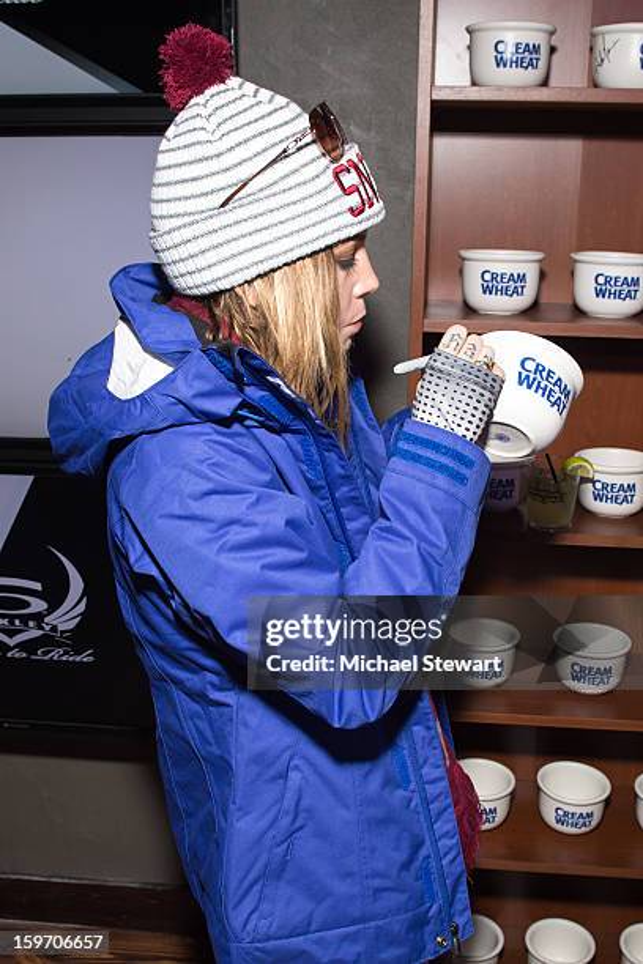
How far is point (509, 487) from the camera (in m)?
1.74
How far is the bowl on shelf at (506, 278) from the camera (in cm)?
167.0
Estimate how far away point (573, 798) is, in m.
2.01
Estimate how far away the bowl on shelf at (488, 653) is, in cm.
188.7
